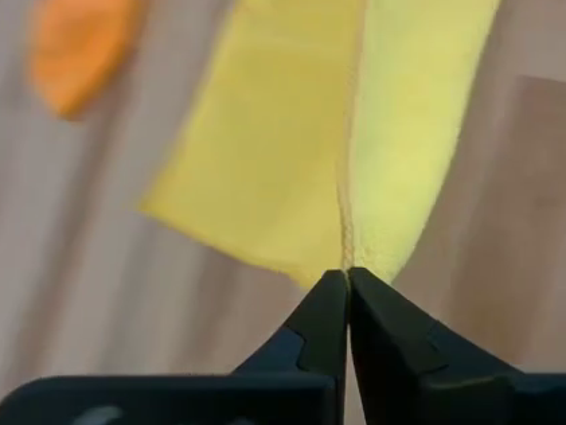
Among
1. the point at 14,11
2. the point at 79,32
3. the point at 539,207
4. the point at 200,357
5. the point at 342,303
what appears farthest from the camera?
the point at 14,11

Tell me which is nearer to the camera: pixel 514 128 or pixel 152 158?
pixel 514 128

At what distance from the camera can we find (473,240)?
0.819 feet

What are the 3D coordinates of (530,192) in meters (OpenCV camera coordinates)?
(0.142, -0.011, 0.242)

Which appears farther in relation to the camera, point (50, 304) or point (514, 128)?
point (50, 304)

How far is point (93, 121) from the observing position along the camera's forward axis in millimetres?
354

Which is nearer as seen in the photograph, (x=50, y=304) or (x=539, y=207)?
(x=539, y=207)

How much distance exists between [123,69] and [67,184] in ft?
0.335

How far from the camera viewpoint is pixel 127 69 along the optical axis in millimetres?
348

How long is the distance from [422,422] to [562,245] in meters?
0.225

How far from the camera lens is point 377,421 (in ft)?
0.258

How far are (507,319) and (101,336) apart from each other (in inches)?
10.99

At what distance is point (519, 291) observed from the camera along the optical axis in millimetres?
239

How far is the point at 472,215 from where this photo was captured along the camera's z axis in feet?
0.824

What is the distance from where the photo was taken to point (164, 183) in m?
0.325

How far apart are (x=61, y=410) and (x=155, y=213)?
299mm

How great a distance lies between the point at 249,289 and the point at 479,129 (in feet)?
0.581

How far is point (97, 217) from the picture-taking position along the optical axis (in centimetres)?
34.3

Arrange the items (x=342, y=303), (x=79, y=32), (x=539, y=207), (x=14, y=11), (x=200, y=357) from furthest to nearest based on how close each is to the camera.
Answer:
(x=14, y=11) > (x=79, y=32) > (x=200, y=357) > (x=539, y=207) > (x=342, y=303)

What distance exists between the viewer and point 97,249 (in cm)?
33.9

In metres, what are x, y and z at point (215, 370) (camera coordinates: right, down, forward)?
(-0.045, 0.107, 0.296)

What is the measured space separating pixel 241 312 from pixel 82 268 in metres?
0.138

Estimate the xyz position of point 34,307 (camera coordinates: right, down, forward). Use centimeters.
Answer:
(-19.8, 7.6, 35.4)
